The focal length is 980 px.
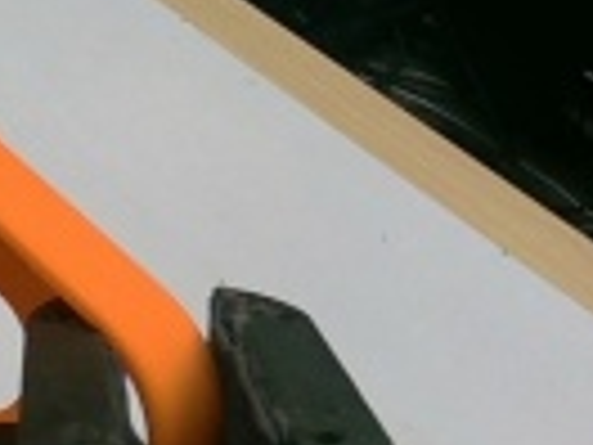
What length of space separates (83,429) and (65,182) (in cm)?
31.5

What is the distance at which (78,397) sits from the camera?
0.075 meters

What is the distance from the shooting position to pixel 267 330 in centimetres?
9.0

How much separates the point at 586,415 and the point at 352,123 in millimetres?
214

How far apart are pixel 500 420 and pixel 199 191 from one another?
0.144 metres

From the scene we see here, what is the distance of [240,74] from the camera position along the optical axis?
49.4 centimetres

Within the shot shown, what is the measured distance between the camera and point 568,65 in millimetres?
1957

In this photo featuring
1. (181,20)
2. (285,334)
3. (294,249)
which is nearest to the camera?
(285,334)

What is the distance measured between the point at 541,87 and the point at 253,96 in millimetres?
1594

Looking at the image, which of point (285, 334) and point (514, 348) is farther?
point (514, 348)

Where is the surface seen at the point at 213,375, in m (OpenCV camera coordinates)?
(-0.007, 0.013, 0.086)

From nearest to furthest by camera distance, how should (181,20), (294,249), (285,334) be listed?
(285,334) → (294,249) → (181,20)

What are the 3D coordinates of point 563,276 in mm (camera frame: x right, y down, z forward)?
(123, 27, 502)

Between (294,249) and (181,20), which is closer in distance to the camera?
(294,249)

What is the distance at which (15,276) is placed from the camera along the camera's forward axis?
0.091m

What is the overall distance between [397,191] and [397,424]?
5.77 inches

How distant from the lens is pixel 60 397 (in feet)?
0.244

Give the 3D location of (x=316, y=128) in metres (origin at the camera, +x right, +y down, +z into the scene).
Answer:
(0.007, -0.044, 0.482)

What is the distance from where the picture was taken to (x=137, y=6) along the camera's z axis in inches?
20.10

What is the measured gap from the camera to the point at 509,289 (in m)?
0.435

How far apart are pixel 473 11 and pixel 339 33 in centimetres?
26.8

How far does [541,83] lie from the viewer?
1.997m
